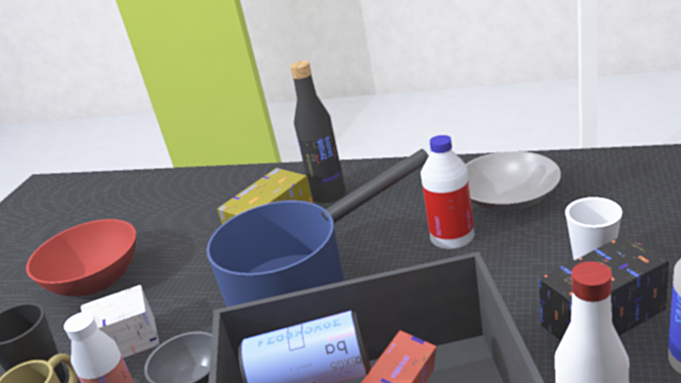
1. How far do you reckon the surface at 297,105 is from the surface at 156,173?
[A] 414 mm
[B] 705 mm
A
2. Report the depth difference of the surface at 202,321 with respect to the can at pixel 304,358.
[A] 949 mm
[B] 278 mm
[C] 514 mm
B
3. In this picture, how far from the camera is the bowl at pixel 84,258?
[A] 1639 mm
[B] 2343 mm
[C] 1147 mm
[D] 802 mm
C
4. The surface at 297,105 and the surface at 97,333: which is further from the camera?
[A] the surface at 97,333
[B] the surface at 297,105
B
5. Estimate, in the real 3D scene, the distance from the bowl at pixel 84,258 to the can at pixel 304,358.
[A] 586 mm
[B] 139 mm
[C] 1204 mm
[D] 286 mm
A
